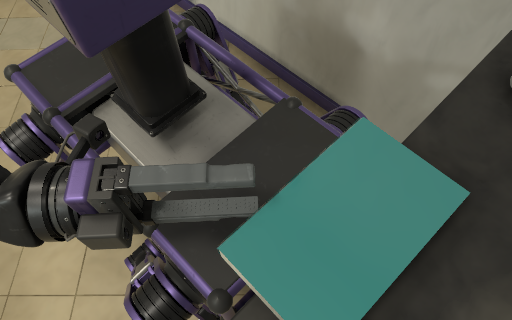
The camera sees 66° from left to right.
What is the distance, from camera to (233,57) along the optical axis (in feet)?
2.391

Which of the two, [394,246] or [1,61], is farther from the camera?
[1,61]

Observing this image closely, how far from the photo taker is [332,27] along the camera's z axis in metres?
1.074

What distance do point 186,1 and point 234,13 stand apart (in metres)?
0.294

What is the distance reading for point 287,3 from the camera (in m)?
1.148

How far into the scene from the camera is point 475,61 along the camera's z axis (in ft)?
2.704

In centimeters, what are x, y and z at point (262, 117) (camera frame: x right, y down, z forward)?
(1.1, -7.1, 65.6)

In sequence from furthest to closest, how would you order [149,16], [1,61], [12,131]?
[1,61]
[12,131]
[149,16]

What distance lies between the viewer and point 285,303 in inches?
11.23

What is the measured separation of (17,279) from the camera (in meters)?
1.097

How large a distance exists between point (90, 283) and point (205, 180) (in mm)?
935

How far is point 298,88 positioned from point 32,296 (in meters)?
1.020

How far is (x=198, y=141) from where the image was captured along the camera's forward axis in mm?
677

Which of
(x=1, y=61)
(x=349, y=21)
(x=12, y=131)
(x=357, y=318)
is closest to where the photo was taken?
(x=357, y=318)

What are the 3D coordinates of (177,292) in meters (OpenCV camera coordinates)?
(-0.113, 0.191, 0.570)

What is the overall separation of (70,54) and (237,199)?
57.1cm

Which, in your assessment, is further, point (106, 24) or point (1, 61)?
point (1, 61)

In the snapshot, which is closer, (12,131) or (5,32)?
(12,131)

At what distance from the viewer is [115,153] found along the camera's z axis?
1293 millimetres

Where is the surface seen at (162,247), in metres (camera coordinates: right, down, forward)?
(-0.132, 0.123, 0.557)

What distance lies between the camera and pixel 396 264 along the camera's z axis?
0.295 meters

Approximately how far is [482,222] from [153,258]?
0.566m

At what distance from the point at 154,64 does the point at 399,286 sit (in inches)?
16.85
